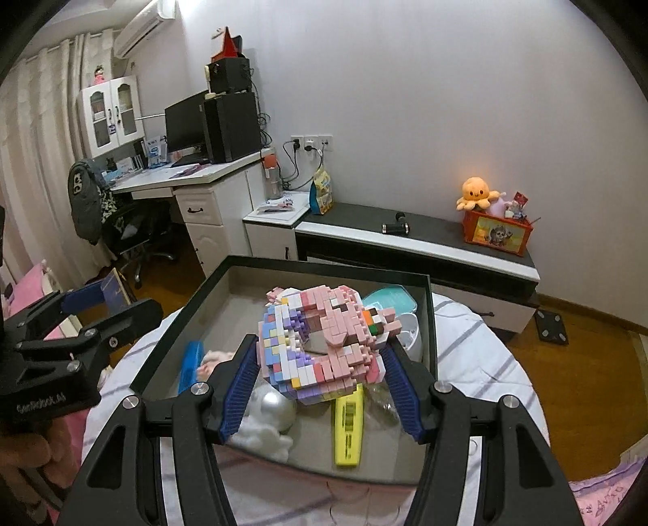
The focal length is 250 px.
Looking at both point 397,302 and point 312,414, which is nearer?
point 312,414

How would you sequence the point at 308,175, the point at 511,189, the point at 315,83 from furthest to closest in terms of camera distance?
the point at 308,175 > the point at 315,83 > the point at 511,189

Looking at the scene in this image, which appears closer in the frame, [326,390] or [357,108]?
[326,390]

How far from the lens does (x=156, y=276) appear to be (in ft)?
5.35

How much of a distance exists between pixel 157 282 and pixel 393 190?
5.545 feet

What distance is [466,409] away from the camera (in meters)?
0.06

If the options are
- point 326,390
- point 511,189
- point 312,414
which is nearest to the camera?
point 326,390

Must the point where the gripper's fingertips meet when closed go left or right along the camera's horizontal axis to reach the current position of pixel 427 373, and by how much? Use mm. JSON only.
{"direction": "right", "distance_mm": 40}

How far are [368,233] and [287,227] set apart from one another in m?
0.38

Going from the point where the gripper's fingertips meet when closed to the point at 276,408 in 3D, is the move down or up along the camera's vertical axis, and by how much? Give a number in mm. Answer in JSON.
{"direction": "down", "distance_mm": 71}

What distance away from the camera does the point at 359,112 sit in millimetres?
1025

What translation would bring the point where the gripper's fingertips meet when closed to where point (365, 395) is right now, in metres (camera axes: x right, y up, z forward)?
(0.045, -0.080, 0.096)

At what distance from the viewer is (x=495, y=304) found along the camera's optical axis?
2.970 feet

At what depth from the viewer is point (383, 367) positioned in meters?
0.10

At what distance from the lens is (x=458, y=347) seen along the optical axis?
0.841 feet

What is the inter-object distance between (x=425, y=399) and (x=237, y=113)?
1374 mm

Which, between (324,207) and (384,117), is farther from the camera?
(324,207)

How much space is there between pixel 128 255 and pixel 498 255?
238.8 cm

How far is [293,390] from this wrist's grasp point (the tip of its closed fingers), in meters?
0.04

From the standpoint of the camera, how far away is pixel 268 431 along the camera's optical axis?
0.16 meters

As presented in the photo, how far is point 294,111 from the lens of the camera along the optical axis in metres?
1.14

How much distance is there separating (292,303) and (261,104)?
4.903 feet

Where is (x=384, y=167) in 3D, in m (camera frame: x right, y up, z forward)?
(0.333, 0.561, 1.159)

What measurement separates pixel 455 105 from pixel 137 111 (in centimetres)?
247.0

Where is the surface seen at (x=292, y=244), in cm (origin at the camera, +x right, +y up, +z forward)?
(-12.9, 16.3, 120.8)

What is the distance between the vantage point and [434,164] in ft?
3.40

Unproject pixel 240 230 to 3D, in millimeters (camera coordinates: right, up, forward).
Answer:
(-407, 246, 1241)
